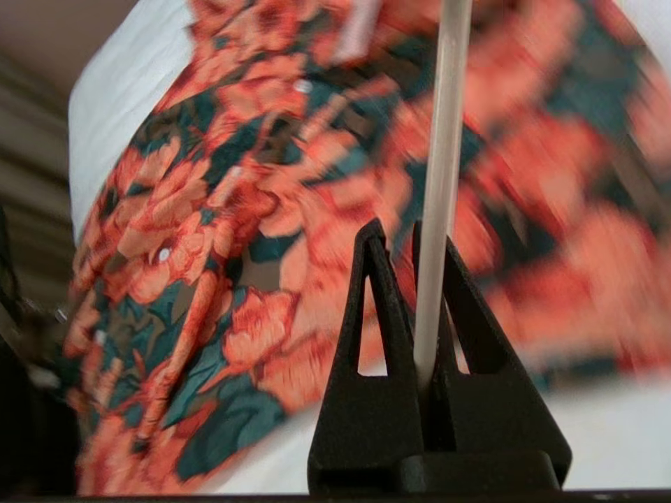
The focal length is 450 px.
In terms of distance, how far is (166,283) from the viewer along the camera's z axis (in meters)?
0.43

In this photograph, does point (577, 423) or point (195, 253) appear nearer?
point (577, 423)

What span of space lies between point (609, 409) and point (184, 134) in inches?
19.44

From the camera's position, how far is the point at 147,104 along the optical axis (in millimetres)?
639

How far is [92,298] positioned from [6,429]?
5.83 inches

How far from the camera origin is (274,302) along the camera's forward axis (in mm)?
337

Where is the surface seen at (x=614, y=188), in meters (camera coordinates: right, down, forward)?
(0.135, -0.030, 0.207)

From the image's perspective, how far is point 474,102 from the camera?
0.936 feet

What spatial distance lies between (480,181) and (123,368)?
0.34 m

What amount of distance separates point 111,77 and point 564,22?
736mm

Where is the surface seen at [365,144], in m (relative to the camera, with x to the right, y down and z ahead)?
(0.023, -0.082, 0.344)

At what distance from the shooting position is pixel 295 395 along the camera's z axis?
273 mm

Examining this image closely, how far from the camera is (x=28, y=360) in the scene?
55.8 cm

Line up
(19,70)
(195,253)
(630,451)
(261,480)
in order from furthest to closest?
(19,70) → (195,253) → (261,480) → (630,451)

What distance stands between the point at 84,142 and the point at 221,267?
1.703 ft

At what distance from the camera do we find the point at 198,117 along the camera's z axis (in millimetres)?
516

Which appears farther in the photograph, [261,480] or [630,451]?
[261,480]

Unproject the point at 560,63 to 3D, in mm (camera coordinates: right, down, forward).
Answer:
(124, -104, 240)

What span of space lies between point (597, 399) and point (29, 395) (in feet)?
1.89

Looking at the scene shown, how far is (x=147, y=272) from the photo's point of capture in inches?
18.08

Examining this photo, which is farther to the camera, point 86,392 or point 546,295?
point 86,392

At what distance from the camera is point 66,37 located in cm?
115.8

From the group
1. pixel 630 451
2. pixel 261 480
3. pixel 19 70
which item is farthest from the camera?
pixel 19 70
